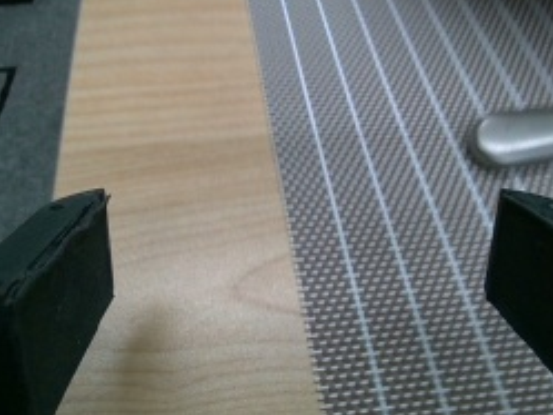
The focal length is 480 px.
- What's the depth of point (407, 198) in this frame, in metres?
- It's about 0.133 metres away.
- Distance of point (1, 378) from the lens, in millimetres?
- I'd estimate 63 millimetres.
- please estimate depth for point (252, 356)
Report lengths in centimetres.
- It's 11.1 centimetres away.
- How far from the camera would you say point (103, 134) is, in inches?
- 5.6 inches.
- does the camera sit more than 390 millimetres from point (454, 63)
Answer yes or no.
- No
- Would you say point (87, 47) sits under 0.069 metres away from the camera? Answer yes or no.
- No
